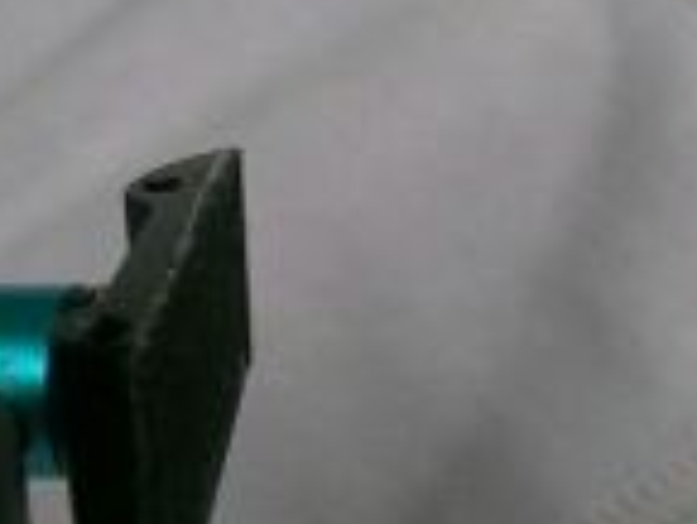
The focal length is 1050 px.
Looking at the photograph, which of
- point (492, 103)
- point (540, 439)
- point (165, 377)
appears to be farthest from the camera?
point (492, 103)

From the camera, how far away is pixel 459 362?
0.135 metres

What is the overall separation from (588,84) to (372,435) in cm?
6.3

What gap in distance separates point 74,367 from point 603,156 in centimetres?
9.8

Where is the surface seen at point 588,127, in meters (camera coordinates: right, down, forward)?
(0.035, -0.020, 0.152)

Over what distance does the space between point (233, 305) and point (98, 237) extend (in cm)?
6.0

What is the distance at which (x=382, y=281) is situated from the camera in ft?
0.467

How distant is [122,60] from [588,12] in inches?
2.91

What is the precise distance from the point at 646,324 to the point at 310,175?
0.169 feet

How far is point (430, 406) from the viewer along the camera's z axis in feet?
0.437

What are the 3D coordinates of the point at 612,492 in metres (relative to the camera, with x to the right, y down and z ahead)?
(0.032, 0.028, 0.128)

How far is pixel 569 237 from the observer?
14.2 centimetres

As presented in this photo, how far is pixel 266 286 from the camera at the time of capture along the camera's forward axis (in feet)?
0.472

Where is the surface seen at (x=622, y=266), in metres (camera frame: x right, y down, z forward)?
(0.037, 0.001, 0.140)

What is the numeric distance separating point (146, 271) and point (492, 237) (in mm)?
72

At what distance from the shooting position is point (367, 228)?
146 millimetres

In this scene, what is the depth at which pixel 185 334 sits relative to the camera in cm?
8.1

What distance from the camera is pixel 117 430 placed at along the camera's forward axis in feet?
0.233

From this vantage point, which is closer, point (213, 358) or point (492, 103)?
point (213, 358)

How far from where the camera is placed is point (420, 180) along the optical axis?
0.149 meters

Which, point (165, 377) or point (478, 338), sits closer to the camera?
point (165, 377)

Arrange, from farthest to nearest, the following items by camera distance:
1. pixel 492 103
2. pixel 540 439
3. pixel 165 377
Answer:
pixel 492 103 → pixel 540 439 → pixel 165 377

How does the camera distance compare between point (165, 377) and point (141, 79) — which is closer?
point (165, 377)
